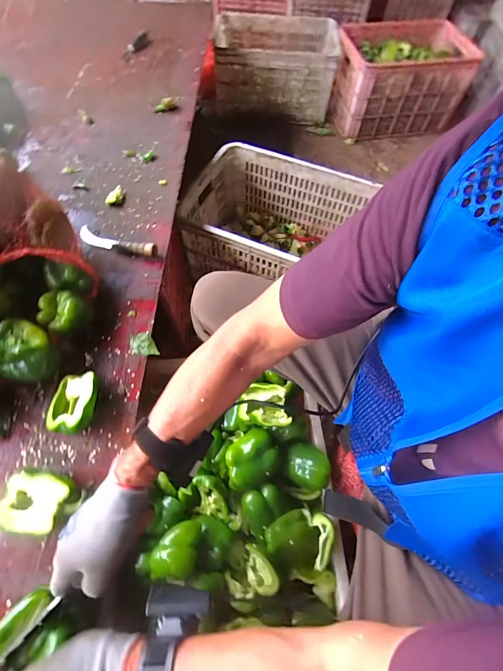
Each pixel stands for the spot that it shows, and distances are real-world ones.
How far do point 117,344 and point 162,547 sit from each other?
324 mm

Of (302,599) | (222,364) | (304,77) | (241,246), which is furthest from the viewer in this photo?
(304,77)

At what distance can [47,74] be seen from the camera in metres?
1.151

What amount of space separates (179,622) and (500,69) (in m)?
1.888

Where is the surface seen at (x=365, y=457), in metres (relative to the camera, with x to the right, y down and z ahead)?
(0.117, 0.125, 0.327)

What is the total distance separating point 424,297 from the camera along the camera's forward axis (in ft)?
0.732

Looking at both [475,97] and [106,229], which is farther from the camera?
[475,97]

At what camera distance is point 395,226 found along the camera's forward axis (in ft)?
0.729

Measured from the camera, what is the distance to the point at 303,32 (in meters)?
1.324

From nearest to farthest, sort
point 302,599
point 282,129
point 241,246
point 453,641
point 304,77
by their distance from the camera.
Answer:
point 453,641 → point 302,599 → point 241,246 → point 304,77 → point 282,129

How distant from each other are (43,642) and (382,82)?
169.2cm

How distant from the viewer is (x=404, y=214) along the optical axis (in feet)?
0.708

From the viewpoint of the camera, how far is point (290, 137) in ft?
4.616

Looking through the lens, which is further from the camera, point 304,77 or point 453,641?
point 304,77

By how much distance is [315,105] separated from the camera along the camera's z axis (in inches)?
53.06

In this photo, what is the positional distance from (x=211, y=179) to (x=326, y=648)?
38.45 inches

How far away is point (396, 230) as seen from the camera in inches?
8.75

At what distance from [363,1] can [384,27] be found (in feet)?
0.454

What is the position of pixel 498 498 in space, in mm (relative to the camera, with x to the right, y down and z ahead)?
(134, 88, 172)

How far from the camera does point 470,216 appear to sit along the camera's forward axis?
18.2 cm

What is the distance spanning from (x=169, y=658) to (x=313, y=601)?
10.56 inches

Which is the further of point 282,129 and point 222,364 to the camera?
point 282,129

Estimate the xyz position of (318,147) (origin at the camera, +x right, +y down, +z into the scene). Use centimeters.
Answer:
(28.9, -80.6, 136.7)
